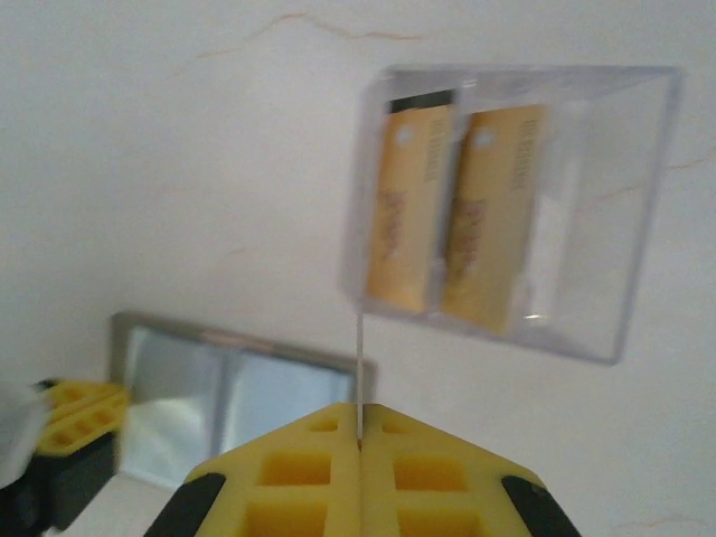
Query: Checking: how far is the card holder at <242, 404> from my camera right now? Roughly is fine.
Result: 25 cm
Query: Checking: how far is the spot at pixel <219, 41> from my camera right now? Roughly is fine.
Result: 23 cm
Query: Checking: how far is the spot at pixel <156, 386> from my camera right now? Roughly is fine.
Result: 26 cm
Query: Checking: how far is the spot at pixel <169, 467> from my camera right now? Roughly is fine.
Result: 27 cm
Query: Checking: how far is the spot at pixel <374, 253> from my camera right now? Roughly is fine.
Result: 21 cm
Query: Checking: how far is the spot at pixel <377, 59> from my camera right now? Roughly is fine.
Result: 22 cm
